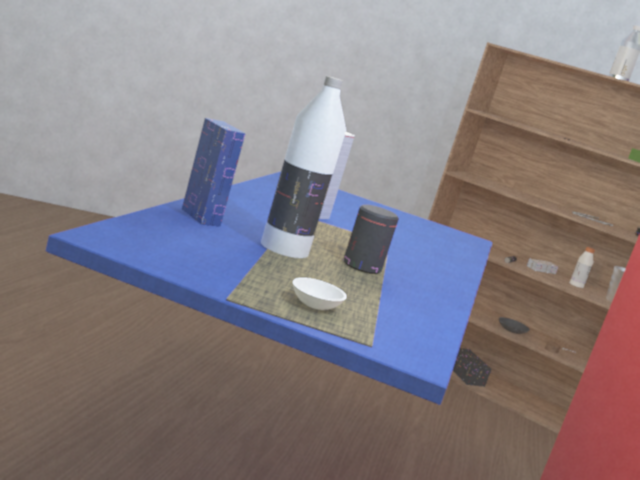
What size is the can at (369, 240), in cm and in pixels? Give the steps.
True size: about 11.7 cm
Endpoints: (360, 271), (380, 208)
Apparent size = sqrt((380 - 360)^2 + (271 - 208)^2) = 66 px
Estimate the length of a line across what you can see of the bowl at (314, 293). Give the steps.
True size: about 7.0 cm
Endpoints: (294, 287), (341, 302)
Apparent size = sqrt((341 - 294)^2 + (302 - 287)^2) = 49 px
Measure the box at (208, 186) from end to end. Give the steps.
True size: about 18.1 cm
Endpoints: (200, 222), (225, 123)
Apparent size = sqrt((225 - 200)^2 + (222 - 123)^2) = 102 px
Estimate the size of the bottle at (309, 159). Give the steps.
True size: about 31.1 cm
Endpoints: (282, 253), (334, 78)
Apparent size = sqrt((334 - 282)^2 + (253 - 78)^2) = 183 px
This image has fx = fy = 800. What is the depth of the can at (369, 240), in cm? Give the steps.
Distance from the camera = focal length * true size / apparent size = 800 * 11.7 / 66 = 141.8 cm
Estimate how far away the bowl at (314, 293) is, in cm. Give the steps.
Distance from the camera = focal length * true size / apparent size = 800 * 7.0 / 49 = 114.3 cm
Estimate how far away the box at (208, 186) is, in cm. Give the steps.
Distance from the camera = focal length * true size / apparent size = 800 * 18.1 / 102 = 142.0 cm
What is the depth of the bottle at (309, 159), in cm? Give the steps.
Distance from the camera = focal length * true size / apparent size = 800 * 31.1 / 183 = 136.0 cm
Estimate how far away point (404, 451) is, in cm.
229.3
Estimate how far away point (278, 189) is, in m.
1.378
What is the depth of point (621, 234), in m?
2.622
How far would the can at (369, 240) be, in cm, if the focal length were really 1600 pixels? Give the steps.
Distance from the camera = focal length * true size / apparent size = 1600 * 11.7 / 66 = 283.6 cm
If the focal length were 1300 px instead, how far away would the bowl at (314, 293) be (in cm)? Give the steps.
Distance from the camera = focal length * true size / apparent size = 1300 * 7.0 / 49 = 185.7 cm
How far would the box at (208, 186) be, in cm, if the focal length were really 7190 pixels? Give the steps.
Distance from the camera = focal length * true size / apparent size = 7190 * 18.1 / 102 = 1275.9 cm
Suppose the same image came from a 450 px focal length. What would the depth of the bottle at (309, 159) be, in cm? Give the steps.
Distance from the camera = focal length * true size / apparent size = 450 * 31.1 / 183 = 76.5 cm
